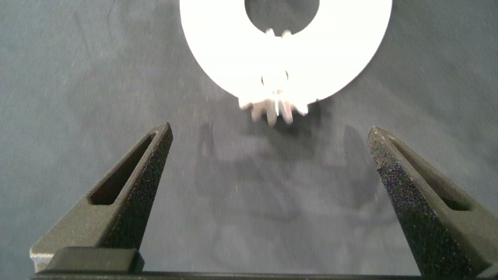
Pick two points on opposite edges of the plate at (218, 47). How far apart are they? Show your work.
Physical size: about 12.1 cm
Edges: (194, 56), (373, 56)
Size in the image = 373 - 194 = 179 px
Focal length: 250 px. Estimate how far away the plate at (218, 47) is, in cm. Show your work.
Distance from the camera = focal length * physical size / size in the image = 250 * 12.1 / 179 = 16.9 cm
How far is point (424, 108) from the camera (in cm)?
17.5
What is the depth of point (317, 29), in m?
0.167
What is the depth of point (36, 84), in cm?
19.3
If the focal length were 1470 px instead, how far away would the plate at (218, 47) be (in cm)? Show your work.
Distance from the camera = focal length * physical size / size in the image = 1470 * 12.1 / 179 = 99.4 cm
